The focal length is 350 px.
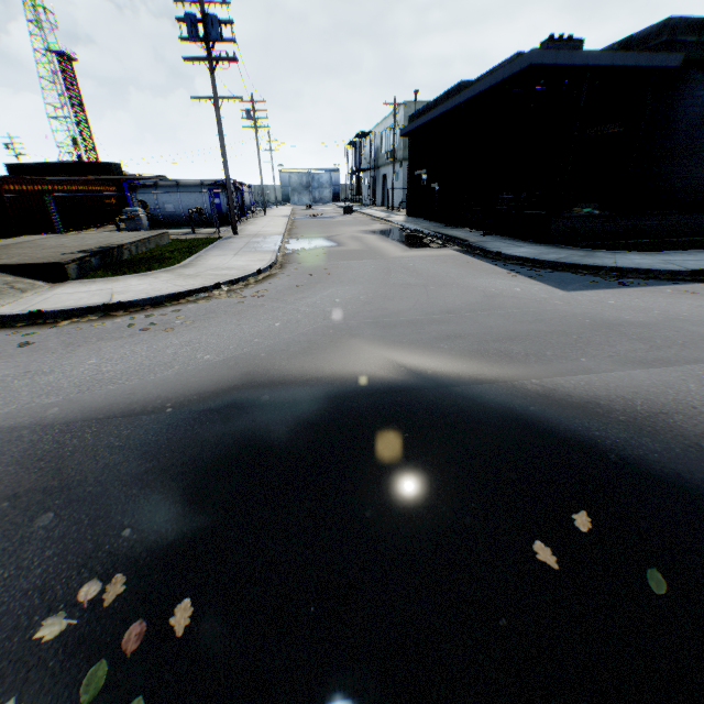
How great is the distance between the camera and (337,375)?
15.2 ft

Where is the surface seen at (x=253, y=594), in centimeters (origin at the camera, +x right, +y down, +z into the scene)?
(-60, 147, 213)

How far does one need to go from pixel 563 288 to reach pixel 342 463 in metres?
7.69

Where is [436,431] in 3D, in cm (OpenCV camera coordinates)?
(84, 80, 352)

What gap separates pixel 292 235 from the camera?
64.7ft

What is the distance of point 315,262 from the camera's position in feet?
39.9

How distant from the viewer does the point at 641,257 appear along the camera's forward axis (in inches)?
416

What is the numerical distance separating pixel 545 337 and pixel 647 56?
13.0m

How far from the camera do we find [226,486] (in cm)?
292

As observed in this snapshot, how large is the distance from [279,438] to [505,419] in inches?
91.8

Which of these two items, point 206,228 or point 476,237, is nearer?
point 476,237

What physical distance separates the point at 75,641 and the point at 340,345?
4.20m

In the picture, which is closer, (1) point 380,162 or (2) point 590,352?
(2) point 590,352

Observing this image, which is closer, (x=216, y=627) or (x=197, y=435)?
(x=216, y=627)

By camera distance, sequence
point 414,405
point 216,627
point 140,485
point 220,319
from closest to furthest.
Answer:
1. point 216,627
2. point 140,485
3. point 414,405
4. point 220,319

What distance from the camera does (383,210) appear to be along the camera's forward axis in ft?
127

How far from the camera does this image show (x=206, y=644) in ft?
6.23

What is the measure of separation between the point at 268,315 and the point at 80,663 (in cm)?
569

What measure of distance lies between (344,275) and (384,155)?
135 ft

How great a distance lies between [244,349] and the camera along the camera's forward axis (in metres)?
5.49

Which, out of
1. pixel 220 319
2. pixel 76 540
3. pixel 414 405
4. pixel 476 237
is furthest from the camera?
pixel 476 237

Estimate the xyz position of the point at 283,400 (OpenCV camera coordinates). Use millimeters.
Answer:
(-802, 571, 4105)

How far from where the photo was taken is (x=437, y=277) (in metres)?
9.65
